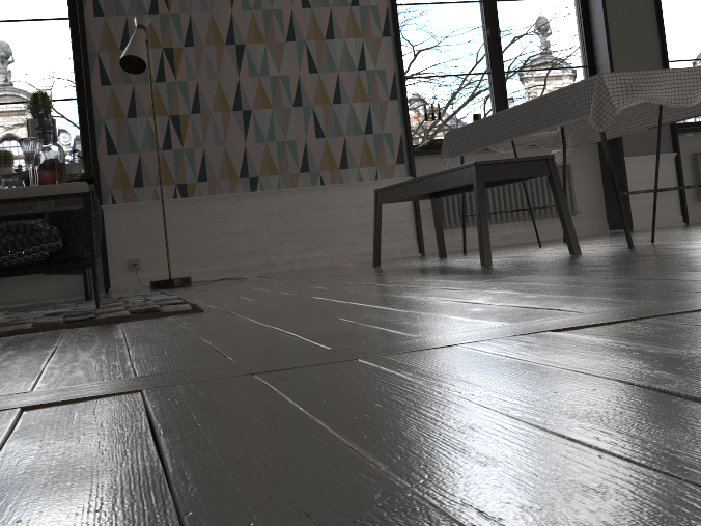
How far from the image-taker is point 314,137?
22.1 ft

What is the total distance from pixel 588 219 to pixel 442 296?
5.49m

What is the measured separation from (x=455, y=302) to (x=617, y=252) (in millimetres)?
1880

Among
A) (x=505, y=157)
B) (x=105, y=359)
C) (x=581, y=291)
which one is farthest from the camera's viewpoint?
(x=505, y=157)

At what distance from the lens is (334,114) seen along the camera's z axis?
6788mm

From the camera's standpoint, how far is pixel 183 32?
6.49m

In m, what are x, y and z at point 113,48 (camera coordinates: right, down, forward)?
(-1.67, -1.51, 6.37)

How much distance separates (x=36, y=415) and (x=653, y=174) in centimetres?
698

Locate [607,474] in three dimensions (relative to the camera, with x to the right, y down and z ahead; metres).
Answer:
(0.18, 0.15, 0.65)

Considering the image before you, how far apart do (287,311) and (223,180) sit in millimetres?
4227

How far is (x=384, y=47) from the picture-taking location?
6893mm

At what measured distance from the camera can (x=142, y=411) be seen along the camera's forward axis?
3.72 feet

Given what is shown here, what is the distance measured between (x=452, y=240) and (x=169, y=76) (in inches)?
101

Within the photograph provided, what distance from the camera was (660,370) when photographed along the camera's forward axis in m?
1.00

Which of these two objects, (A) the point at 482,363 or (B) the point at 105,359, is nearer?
(A) the point at 482,363

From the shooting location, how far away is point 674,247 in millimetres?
3807

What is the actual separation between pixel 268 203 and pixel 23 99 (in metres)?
31.8

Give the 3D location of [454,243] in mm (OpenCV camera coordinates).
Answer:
(830, -160, 7322)

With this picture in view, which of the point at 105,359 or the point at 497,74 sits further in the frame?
the point at 497,74

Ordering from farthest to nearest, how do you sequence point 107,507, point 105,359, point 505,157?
point 505,157, point 105,359, point 107,507

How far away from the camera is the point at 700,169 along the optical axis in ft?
25.6

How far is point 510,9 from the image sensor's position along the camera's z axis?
1609 inches

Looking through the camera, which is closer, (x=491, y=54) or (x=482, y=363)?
(x=482, y=363)
